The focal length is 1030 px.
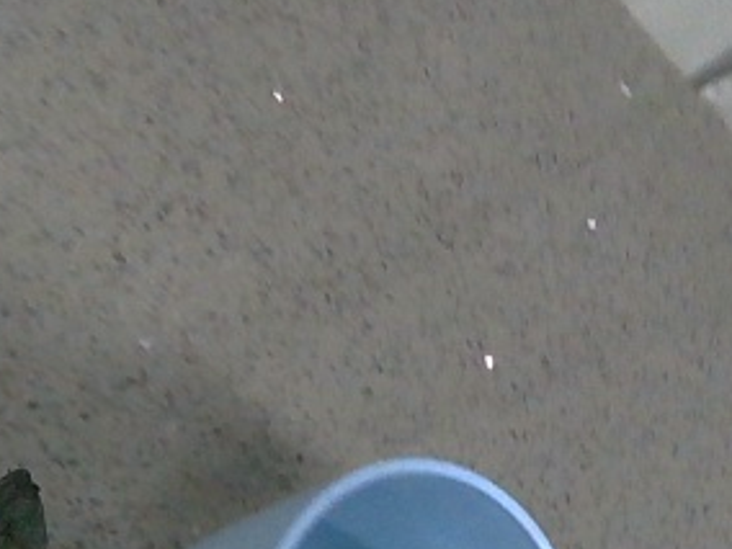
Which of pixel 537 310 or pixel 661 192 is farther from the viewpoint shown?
pixel 661 192

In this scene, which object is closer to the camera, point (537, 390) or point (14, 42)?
point (14, 42)

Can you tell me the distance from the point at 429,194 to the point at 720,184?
0.18 m

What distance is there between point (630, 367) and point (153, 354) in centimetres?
20.1

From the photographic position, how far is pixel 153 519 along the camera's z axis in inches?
10.72

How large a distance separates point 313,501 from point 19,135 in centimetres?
16.0

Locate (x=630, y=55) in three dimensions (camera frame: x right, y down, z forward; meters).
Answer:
(0.120, -0.099, 0.474)

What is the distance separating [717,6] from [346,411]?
27.0 centimetres

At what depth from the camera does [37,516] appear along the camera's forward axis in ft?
0.33

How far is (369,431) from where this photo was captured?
12.69 inches

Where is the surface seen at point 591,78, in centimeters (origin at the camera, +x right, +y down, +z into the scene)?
(9.8, -8.4, 45.1)

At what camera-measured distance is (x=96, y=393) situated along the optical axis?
0.28 metres

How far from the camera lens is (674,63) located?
1.614ft

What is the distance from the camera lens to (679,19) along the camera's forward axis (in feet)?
1.56

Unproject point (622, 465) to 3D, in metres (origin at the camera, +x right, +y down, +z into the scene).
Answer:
(0.096, 0.072, 0.383)

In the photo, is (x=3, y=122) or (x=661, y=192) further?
(x=661, y=192)

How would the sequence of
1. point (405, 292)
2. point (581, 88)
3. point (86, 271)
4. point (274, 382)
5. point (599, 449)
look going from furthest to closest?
point (581, 88) > point (599, 449) > point (405, 292) > point (274, 382) > point (86, 271)

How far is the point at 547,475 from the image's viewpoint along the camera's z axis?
36.0 centimetres

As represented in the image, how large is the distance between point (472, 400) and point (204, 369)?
0.331 feet

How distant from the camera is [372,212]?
1.157ft

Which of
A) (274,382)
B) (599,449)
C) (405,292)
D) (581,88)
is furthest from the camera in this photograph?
(581,88)

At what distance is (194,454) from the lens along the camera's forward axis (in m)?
0.28

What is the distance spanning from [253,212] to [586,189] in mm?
160
